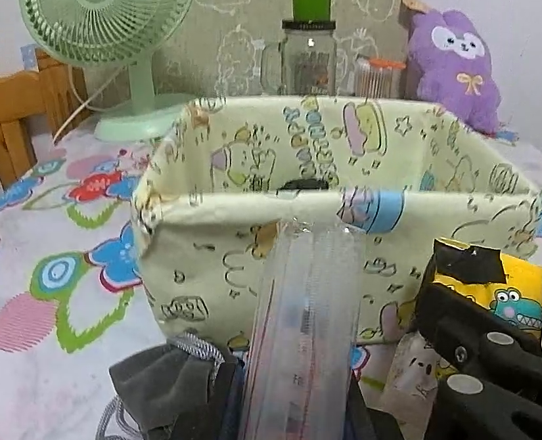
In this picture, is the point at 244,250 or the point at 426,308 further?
the point at 244,250

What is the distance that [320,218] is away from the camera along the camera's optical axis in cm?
16.1

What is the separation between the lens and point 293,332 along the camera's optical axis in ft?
0.34

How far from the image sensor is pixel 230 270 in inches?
7.03

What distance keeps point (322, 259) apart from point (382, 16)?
0.61 meters

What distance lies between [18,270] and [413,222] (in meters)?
0.29

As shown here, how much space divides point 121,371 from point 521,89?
79.6cm

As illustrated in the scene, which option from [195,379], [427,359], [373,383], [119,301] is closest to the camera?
[427,359]

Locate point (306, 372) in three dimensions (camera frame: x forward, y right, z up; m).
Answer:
(0.095, 0.009, -0.038)

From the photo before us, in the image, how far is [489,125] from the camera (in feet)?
1.74

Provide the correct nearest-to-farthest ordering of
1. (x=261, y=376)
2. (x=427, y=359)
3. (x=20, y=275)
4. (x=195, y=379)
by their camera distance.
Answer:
(x=261, y=376) < (x=427, y=359) < (x=195, y=379) < (x=20, y=275)

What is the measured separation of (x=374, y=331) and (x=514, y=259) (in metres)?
0.09

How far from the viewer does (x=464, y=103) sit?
517 mm

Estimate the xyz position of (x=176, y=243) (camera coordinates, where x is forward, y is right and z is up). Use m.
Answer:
(0.168, -0.040, -0.009)

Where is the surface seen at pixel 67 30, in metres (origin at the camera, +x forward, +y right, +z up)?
(0.392, -0.234, 0.228)

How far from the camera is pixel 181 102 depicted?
0.58m

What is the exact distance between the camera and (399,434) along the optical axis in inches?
2.99

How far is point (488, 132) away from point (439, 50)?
0.464 ft

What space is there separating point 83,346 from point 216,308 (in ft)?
0.33

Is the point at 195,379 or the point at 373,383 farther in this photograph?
the point at 373,383

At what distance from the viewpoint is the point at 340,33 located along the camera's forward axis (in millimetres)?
613

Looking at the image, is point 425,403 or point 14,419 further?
point 14,419

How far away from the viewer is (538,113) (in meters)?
0.67
